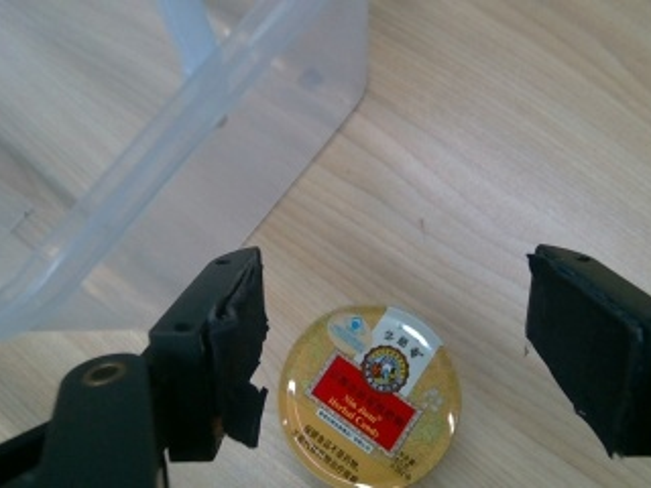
[INFO] front-most of the round tin located at <369, 393>, pixel <112, 90>: The round tin located at <369, 393>.
[INFO] greater camera distance (pixel <513, 336>, pixel <37, 29>): Pixel <37, 29>.
[INFO] pixel <615, 375> depth value: 3 inches.
[INFO] pixel <310, 411> range from camera: 7 inches.
[INFO] pixel <637, 141> depth value: 8 inches.
[INFO] measured distance the round tin located at <369, 393> to pixel <310, 411>: 1 inch.
[INFO] sensor-to-pixel <145, 37> distance: 9 inches.
